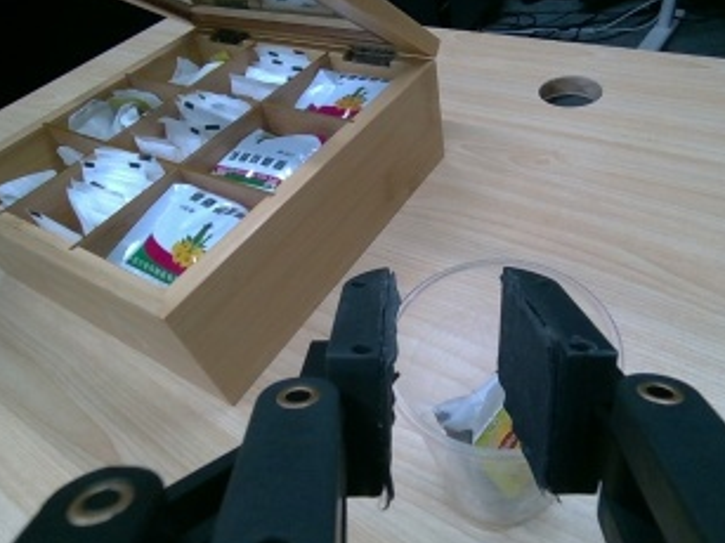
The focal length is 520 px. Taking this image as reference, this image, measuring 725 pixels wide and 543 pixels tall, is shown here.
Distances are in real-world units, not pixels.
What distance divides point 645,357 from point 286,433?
227 millimetres

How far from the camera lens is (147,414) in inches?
10.75

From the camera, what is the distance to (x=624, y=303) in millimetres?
259

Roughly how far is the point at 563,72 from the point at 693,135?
13.0 centimetres

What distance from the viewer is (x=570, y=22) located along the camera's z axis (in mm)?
1907

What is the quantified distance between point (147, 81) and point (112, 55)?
320mm

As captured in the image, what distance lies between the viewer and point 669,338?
9.46 inches

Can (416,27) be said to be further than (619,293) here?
Yes

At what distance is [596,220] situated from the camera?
0.995ft

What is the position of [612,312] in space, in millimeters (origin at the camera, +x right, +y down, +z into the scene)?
(130, 22, 257)

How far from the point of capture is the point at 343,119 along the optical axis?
292 millimetres

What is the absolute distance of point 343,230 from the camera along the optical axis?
29.9cm

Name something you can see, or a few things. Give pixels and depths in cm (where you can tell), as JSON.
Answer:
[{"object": "tea bag", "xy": [478, 421], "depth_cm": 19.0}, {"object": "clear cup", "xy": [464, 364]}]

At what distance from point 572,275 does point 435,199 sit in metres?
0.11

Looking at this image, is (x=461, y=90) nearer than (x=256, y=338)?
No

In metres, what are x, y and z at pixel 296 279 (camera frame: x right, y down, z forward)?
(-0.034, 0.004, 0.276)

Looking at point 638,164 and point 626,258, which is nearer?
point 626,258

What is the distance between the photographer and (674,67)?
15.83 inches
